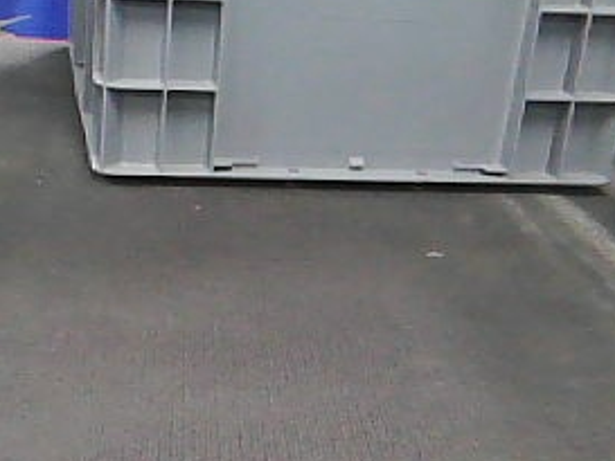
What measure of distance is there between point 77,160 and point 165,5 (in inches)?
5.96

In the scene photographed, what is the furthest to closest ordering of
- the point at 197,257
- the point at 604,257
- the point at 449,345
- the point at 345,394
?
the point at 604,257, the point at 197,257, the point at 449,345, the point at 345,394

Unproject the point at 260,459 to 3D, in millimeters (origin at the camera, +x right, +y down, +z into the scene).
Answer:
(-19, 94, 456)

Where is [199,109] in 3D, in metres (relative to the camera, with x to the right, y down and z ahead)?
(-0.076, -0.087, 0.791)

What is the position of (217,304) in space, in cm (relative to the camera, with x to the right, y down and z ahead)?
(-4.9, 4.1, 60.6)

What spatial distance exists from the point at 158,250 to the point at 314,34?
0.695 ft

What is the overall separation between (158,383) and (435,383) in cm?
13.2

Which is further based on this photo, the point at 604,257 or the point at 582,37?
the point at 582,37

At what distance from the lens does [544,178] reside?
2.816 feet

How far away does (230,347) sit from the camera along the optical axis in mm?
555

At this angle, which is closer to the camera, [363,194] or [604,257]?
[604,257]

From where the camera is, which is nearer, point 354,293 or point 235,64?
point 354,293

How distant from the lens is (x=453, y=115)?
833mm

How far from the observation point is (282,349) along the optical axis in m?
0.559

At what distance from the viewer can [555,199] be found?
0.845 metres

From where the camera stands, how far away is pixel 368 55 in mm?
806

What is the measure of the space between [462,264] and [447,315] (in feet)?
0.294

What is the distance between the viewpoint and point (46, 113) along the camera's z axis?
3.187 ft

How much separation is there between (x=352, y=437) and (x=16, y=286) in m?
0.221

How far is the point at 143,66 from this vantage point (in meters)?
0.774

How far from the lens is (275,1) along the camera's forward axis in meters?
0.781

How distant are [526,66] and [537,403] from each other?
0.358m

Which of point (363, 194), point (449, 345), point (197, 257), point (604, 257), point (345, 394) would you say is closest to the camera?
point (345, 394)
